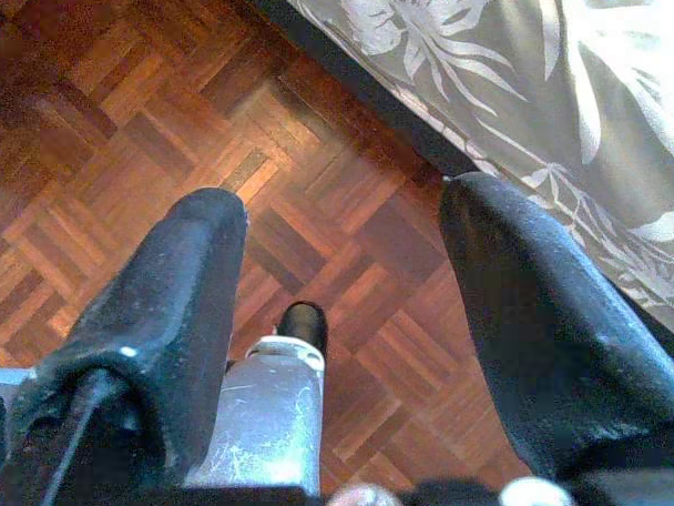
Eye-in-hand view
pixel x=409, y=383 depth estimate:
672mm
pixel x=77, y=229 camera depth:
697mm
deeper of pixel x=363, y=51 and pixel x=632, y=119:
pixel x=363, y=51
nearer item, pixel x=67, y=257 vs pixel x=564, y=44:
pixel x=564, y=44
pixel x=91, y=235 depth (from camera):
696mm
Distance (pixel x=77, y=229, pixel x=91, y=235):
26mm
